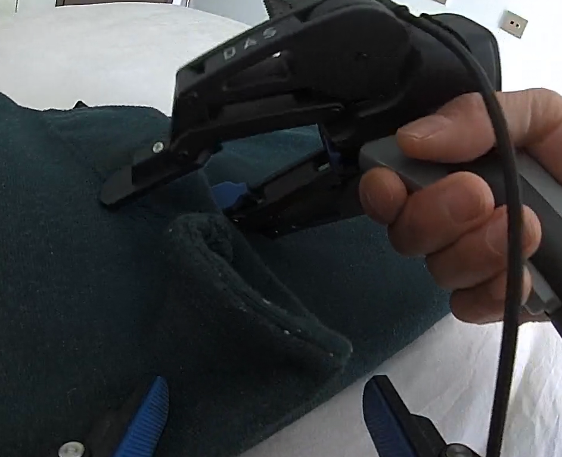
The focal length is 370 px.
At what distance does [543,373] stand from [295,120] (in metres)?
0.289

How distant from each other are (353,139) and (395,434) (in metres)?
0.108

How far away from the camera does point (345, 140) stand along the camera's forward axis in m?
0.144

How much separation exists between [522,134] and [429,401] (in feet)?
0.517

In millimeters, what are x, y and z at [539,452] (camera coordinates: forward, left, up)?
(181, -193, -150)

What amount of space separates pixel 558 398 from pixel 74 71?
635 mm

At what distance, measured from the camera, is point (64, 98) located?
335 millimetres

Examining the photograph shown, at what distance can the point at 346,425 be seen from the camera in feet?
0.544

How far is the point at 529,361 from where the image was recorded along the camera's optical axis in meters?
0.245

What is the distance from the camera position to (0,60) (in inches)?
15.64

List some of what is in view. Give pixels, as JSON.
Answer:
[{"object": "black cable", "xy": [513, 288]}, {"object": "dark green knit sweater", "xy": [39, 252]}]

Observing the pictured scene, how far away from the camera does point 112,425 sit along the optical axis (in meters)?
0.077

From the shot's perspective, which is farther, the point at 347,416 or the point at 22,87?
the point at 22,87

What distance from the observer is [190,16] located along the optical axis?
2.678 ft

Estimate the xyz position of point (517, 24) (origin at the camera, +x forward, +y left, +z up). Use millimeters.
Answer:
(940, -810, 746)

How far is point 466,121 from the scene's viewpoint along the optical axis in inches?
4.49

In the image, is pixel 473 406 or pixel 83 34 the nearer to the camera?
pixel 473 406

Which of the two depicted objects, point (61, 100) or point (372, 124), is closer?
point (372, 124)
